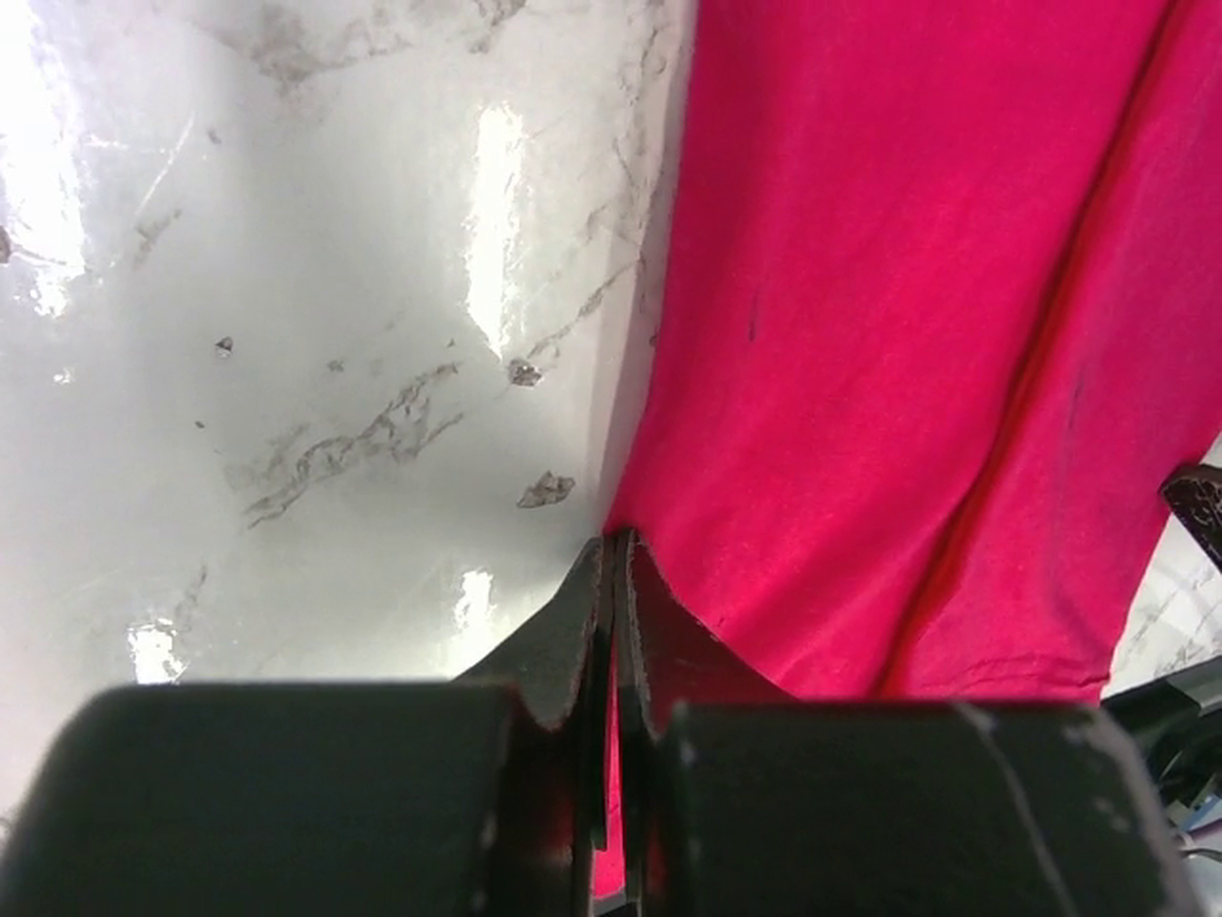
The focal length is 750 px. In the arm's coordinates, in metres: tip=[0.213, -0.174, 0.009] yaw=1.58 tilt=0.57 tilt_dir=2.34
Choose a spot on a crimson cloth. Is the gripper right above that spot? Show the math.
Crimson cloth: pixel (940, 362)
Going straight down, the gripper lands at: (608, 548)
Gap right in the picture ≈ 0.080 m
Gap up in the picture ≈ 0.027 m
Picture right, in the arm's axes = (cos(yaw), sin(yaw)) = (cos(1.58), sin(1.58)) = (-0.009, 1.000)
Picture up, in the arm's axes = (-sin(yaw), cos(yaw)) = (-1.000, -0.009)
Move = gap right × picture right + gap up × picture up = 0.080 × (-0.009, 1.000) + 0.027 × (-1.000, -0.009) = (-0.028, 0.080) m
Goal = tip + move = (0.213, -0.174) + (-0.028, 0.080) = (0.185, -0.094) m
Length of the move = √((-0.028)² + 0.080²) = 0.085 m
Lined up (within 0.02 m)? 0.085 ≥ 0.02, so no
